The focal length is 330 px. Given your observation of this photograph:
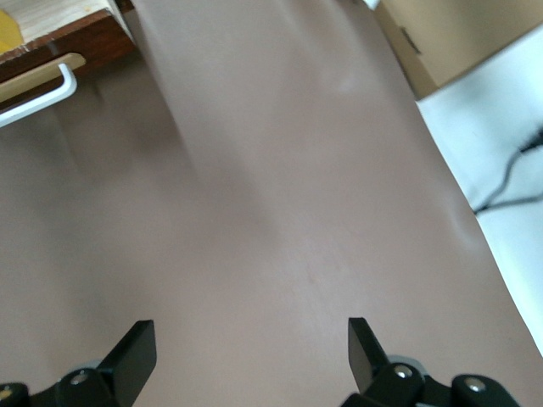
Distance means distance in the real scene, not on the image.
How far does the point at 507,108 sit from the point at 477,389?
1.969 feet

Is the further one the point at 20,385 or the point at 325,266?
the point at 325,266

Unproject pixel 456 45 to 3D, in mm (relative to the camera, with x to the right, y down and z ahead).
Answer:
(281, -244, 498)

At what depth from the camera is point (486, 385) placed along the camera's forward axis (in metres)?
0.09

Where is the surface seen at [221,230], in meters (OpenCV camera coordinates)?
(-0.083, 0.040, 0.522)

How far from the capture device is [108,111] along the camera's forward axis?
526 millimetres

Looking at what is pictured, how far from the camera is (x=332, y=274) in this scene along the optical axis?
1.714ft

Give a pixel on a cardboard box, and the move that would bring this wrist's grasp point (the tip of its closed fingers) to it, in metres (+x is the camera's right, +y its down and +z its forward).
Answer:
(458, 35), offset (0.293, -0.319, 0.332)

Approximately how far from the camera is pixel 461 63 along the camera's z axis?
0.50 meters

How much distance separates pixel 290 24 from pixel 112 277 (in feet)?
1.65

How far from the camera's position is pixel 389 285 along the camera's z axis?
0.52 metres

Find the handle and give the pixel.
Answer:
(38, 101)

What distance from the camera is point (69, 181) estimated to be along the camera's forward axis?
0.52 meters

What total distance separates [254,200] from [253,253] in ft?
0.28

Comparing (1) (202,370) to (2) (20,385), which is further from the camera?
(1) (202,370)

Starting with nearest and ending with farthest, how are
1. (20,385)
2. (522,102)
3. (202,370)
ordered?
1. (20,385)
2. (202,370)
3. (522,102)

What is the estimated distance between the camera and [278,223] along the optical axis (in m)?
0.52

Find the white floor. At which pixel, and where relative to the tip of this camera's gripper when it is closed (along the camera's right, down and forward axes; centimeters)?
(509,182), offset (40.0, -9.6, 37.3)

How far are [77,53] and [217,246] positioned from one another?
0.32 metres

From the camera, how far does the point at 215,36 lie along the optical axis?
53.6 cm
